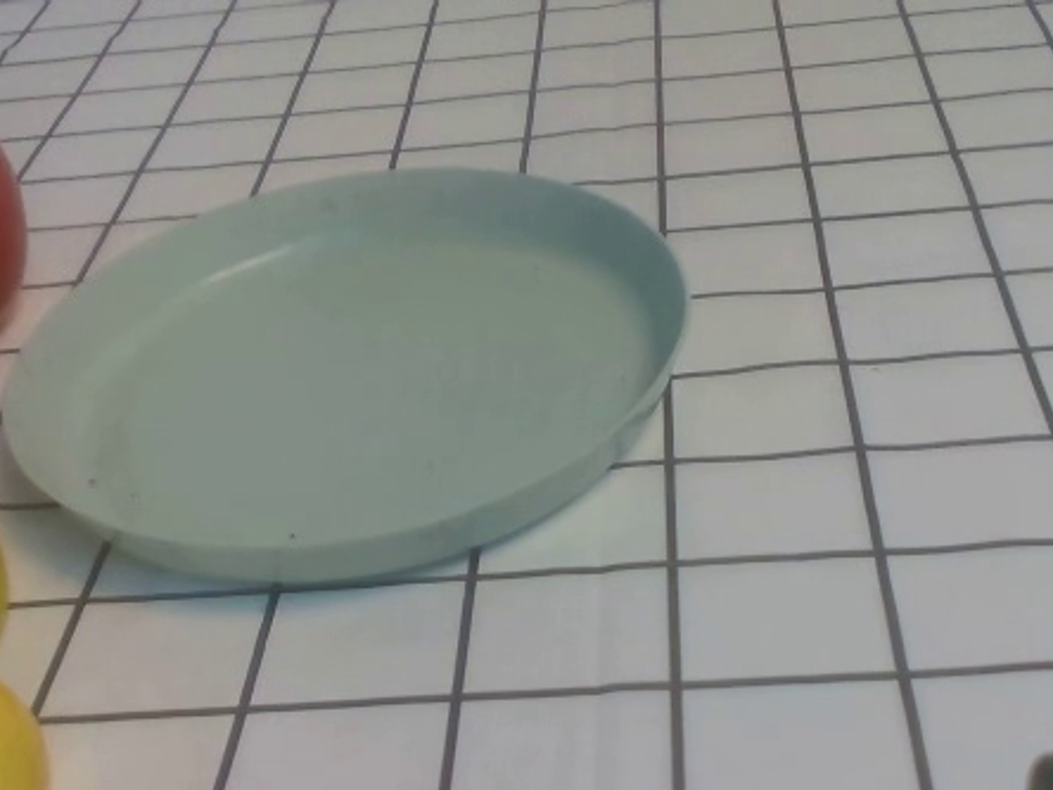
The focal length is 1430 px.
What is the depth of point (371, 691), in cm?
31.0
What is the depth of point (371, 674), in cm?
31.3
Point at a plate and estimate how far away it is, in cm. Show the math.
Position in the image: (345, 378)
Opposite edges: (17, 462), (687, 294)
Span in the image = sqrt((687 - 17)**2 + (462 - 294)**2) = 691 px
Actual span ~ 17.7 cm
Depth = focal length * actual span / span in the image = 1430 * 17.7 / 691 = 36.6 cm
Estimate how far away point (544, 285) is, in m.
0.416
